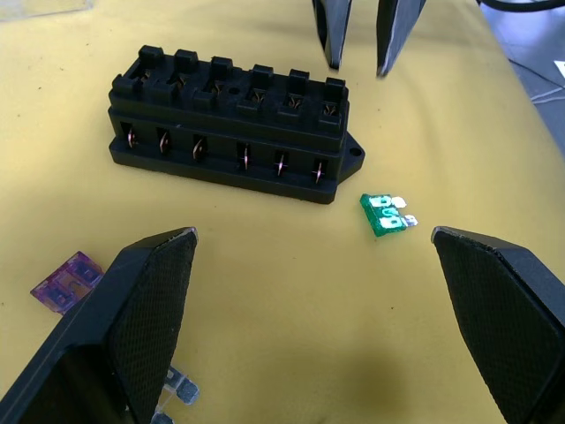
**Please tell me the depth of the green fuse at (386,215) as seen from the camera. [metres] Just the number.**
0.134

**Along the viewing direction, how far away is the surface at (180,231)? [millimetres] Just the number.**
93

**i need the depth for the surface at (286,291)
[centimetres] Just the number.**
11.5

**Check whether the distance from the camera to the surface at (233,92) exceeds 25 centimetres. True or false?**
False

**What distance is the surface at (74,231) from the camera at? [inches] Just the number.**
4.9

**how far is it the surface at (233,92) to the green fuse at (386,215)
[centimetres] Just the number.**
7.9

